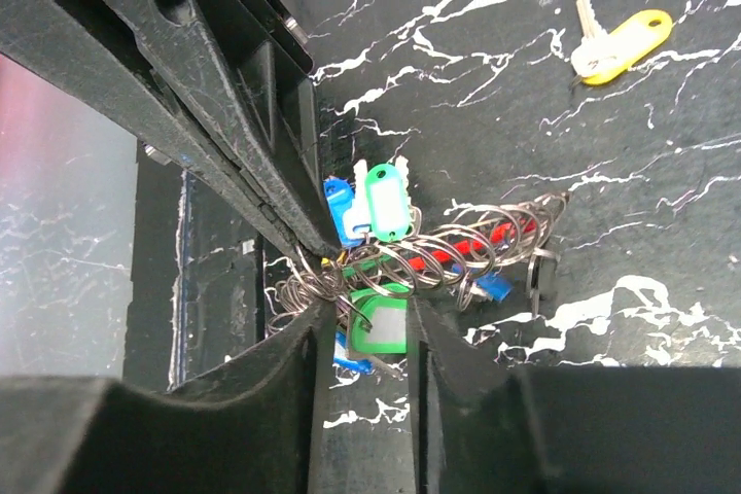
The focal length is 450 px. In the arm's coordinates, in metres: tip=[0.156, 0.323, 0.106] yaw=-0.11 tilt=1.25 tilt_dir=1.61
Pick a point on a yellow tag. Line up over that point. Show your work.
Yellow tag: pixel (640, 33)
Where the gripper would land: (377, 308)
Gap right in the picture ≈ 0.113 m
Gap up in the picture ≈ 0.141 m
Picture right, in the arm's axes = (cos(yaw), sin(yaw)) = (cos(-0.11), sin(-0.11)) = (0.994, -0.110)
Picture up, in the arm's axes = (-sin(yaw), cos(yaw)) = (0.110, 0.994)
Move = gap right × picture right + gap up × picture up = 0.113 × (0.994, -0.110) + 0.141 × (0.110, 0.994) = (0.128, 0.128) m
Goal = tip + move = (0.156, 0.323) + (0.128, 0.128) = (0.284, 0.451) m
Length of the move = √(0.128² + 0.128²) = 0.181 m
Lined up to begin with (within 0.02 m)? 0.181 ≥ 0.02, so no
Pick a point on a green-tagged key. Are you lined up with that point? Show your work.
Green-tagged key: pixel (386, 192)
Where the gripper would land: (377, 308)
Gap right in the picture ≈ -0.025 m (as if seen from straight overhead; perspective puts the point's pixel right of the landing spot)
Gap up in the picture ≈ 0.080 m
Picture right, in the arm's axes = (cos(yaw), sin(yaw)) = (cos(-0.11), sin(-0.11)) = (0.994, -0.110)
Picture up, in the arm's axes = (-sin(yaw), cos(yaw)) = (0.110, 0.994)
Move = gap right × picture right + gap up × picture up = -0.025 × (0.994, -0.110) + 0.080 × (0.110, 0.994) = (-0.016, 0.082) m
Goal = tip + move = (0.156, 0.323) + (-0.016, 0.082) = (0.140, 0.405) m
Length of the move = √((-0.016)² + 0.082²) = 0.084 m
Lined up (within 0.02 m)? 0.084 ≥ 0.02, so no
